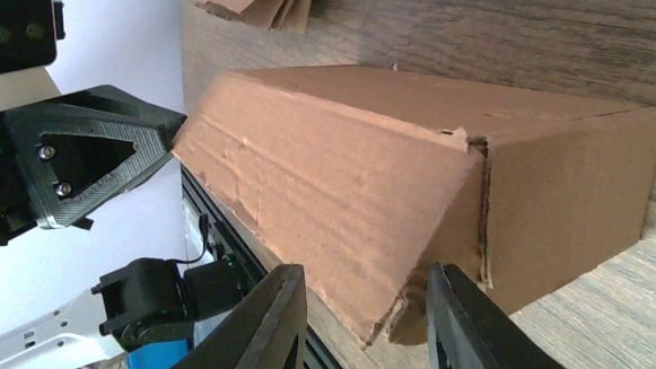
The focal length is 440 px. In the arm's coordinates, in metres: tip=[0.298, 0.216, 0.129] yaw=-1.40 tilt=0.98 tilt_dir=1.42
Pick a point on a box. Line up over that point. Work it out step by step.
Box: pixel (369, 175)
Spot straight below the gripper: (378, 284)
Offset right in the image ≈ -0.020 m
Offset up in the image ≈ 0.019 m
Image right, in the arm's axes = (cos(yaw), sin(yaw)) = (cos(-1.40), sin(-1.40)) = (0.170, -0.985)
Image up, in the arm's axes = (-sin(yaw), cos(yaw)) = (0.985, 0.170)
Move = offset right × image right + offset up × image up = -0.020 × (0.170, -0.985) + 0.019 × (0.985, 0.170) = (0.015, 0.023) m
New position = tip + move = (0.298, 0.216) + (0.015, 0.023) = (0.313, 0.239) m
Length of the move = √(0.015² + 0.023²) = 0.027 m
Already lined up (within 0.02 m)? 0.027 ≥ 0.02, so no
